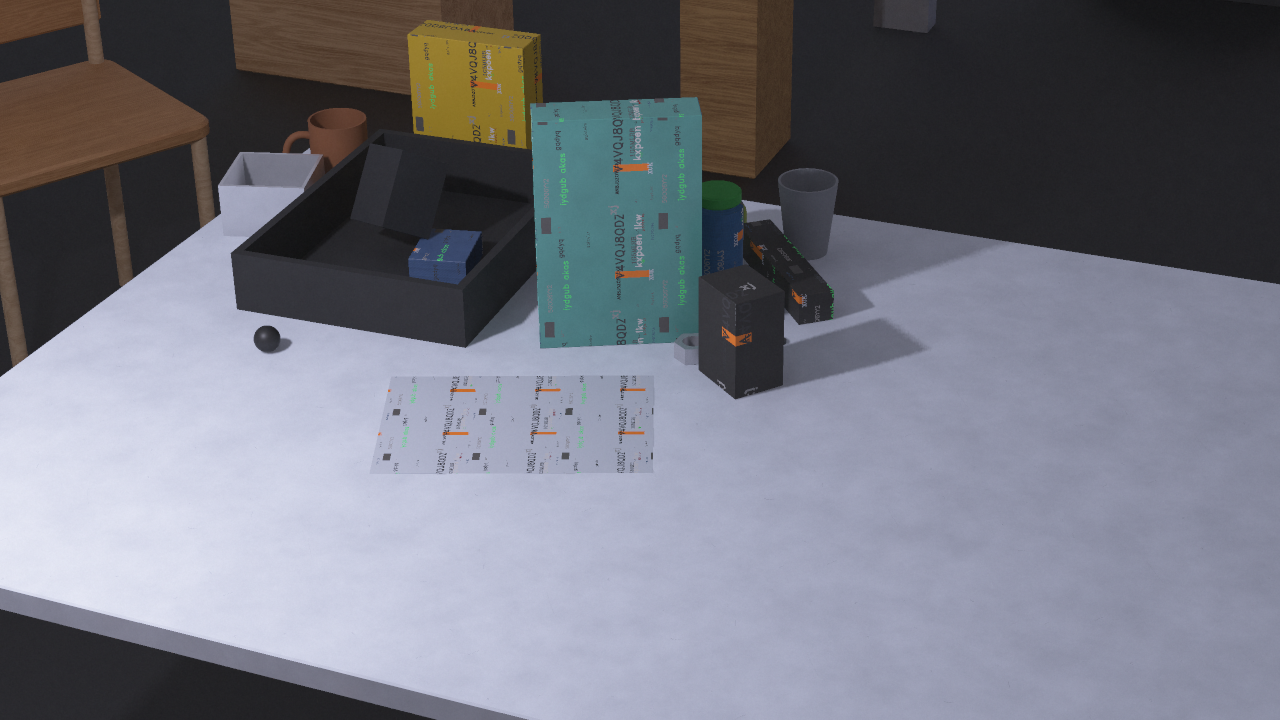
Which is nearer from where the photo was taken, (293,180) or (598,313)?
(598,313)

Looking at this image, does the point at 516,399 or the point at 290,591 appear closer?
the point at 290,591

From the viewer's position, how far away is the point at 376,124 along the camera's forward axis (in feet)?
16.52

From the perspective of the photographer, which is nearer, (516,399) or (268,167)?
(516,399)

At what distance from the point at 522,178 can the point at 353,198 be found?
221 millimetres

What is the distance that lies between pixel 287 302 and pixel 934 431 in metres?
0.79

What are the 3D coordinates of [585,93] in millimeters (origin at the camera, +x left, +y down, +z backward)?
(127, -621, -5186)

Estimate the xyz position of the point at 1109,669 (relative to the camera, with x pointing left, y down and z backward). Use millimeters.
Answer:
(-426, 281, -2018)

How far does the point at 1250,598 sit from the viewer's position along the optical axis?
2113mm

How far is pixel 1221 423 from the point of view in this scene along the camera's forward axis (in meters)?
2.40

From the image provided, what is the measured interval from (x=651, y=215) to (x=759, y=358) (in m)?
0.20

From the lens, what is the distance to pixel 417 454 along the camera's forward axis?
236.4 centimetres

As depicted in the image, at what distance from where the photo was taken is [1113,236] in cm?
447.6

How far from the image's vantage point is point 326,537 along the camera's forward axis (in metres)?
2.23

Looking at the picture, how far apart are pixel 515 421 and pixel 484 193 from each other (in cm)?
59.0

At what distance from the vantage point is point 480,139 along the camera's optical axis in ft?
9.69

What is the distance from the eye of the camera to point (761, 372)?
96.92 inches
